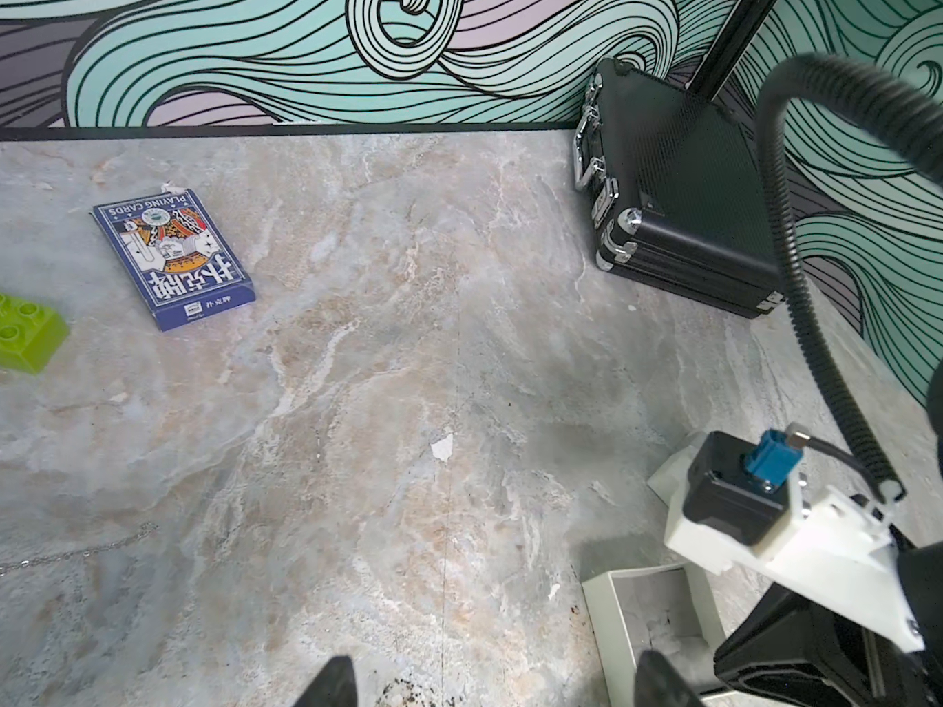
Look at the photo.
1. Whats the length of the blue card pack at (x=184, y=268)
Give it in mm. Just the number.
91
2. In the real world, how wide is the blue card pack at (x=184, y=268), in mm? Just the number.
60
